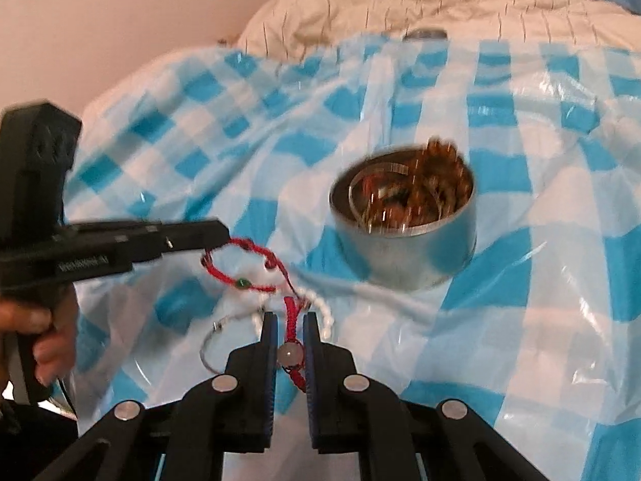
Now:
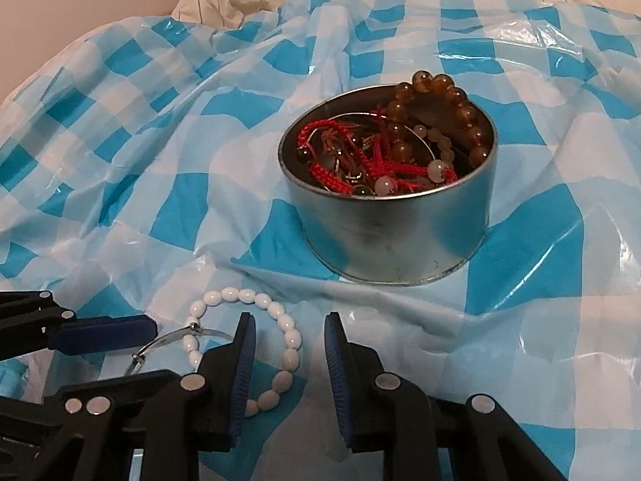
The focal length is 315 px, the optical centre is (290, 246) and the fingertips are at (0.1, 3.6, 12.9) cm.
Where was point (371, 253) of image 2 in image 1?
[384, 268]
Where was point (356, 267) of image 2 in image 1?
[375, 277]
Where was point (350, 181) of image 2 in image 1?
[376, 219]
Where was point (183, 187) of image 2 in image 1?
[256, 209]
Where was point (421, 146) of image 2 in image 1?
[430, 194]
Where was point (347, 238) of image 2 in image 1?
[369, 258]
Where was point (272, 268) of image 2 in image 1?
[319, 273]
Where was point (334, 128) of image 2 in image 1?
[371, 178]
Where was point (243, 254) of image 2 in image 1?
[299, 262]
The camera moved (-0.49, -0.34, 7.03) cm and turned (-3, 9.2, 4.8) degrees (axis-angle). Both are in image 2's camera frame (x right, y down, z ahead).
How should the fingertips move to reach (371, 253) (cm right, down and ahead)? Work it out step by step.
In image 1: (384, 268)
Lens distortion: small
With the camera's turn undone = (384, 268) rotated by (3, -9.2, -4.8) degrees = (332, 245)
Parallax in x = 332 - 371 = -39 px
Pixels from centre = 332 - 290 = 42 px
Depth = (focal length * move right - pixels from centre * move ahead) / parallax = (315 * (-0.49) - 42 * 7.03) / (-39) = (-154.35 - 295.26) / (-39) = -449.61 / (-39) = 11.5 cm
Right of the camera = (x - centre x) * depth / focal length = (371 - 290) * 11.5 / 315 = 3.0 cm
Down from the camera = (y - centre y) * depth / focal length = (253 - 246) * 11.5 / 315 = 0.3 cm
Offset = (right, down, depth) - fingertips = (3.0, 0.3, 11.5) - (0.1, 3.6, 12.9) = (2.9, -3.3, -1.4) cm
Between the fingers? no
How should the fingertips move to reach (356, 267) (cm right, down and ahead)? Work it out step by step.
In image 1: (375, 277)
Lens distortion: too large to triangulate
Depth: about 13.0 cm
Right of the camera = (x - centre x) * depth / focal length = (356 - 290) * 13.0 / 315 = 2.7 cm
Down from the camera = (y - centre y) * depth / focal length = (267 - 246) * 13.0 / 315 = 0.9 cm
Offset = (right, down, depth) - fingertips = (2.7, 0.9, 13.0) - (0.1, 3.6, 12.9) = (2.6, -2.7, 0.1) cm
Between the fingers? no
